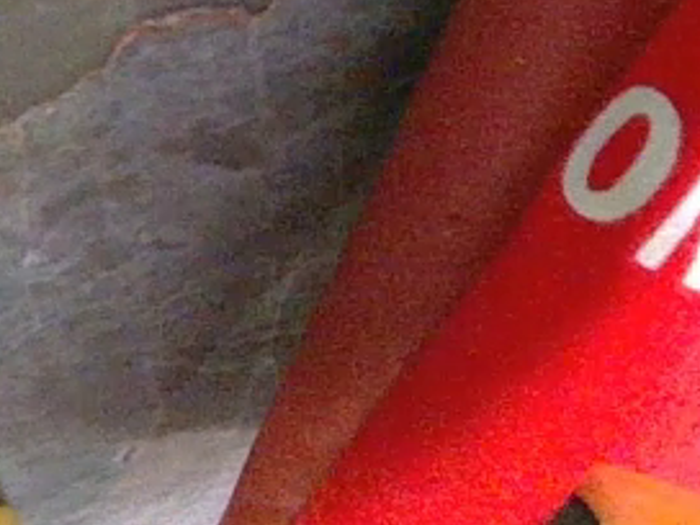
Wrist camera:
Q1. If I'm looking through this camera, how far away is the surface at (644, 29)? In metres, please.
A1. 0.065 metres

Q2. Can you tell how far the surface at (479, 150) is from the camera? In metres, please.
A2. 0.073 metres

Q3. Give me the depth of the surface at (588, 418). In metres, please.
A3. 0.075 metres

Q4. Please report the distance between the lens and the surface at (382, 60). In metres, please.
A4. 0.083 metres

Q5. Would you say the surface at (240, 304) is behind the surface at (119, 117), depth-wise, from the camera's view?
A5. yes

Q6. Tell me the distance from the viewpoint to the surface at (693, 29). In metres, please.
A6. 0.062 metres

